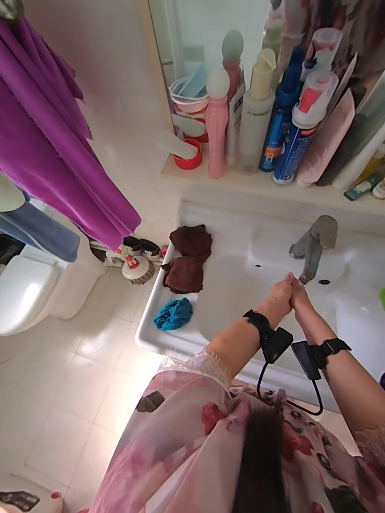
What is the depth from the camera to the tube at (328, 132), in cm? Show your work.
Edges: (352, 95), (300, 185)
True size across the line of sight ≈ 17.5 cm
Apparent size = √((352 - 300)² + (185 - 95)²) = 104 px
Focal length ≈ 210 px
Distance = focal length × true size / apparent size = 210 × 17.5 / 104 = 35.3 cm
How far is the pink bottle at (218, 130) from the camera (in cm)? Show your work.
Edges: (218, 68), (214, 179)
True size across the line of sight ≈ 19.5 cm
Apparent size = √((218 - 214)² + (179 - 68)²) = 111 px
Distance = focal length × true size / apparent size = 210 × 19.5 / 111 = 36.9 cm
